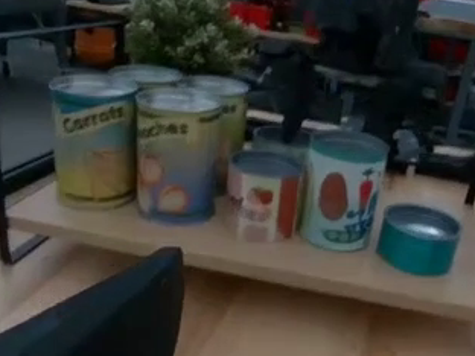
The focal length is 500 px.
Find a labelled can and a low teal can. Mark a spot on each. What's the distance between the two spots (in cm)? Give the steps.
Labelled can: pixel (180, 110), depth ≈ 37.1 cm
Low teal can: pixel (420, 230), depth ≈ 38.7 cm
Offset across the image ≈ 20.6 cm
Depth offset = 38.7 - 37.1 = 1.6 cm
Distance = √(offset across the image² + depth offset²) = √(20.6² + 1.6²) = 20.7 cm
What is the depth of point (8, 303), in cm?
35.0
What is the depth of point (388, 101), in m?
0.444
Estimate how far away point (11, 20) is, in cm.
356.3
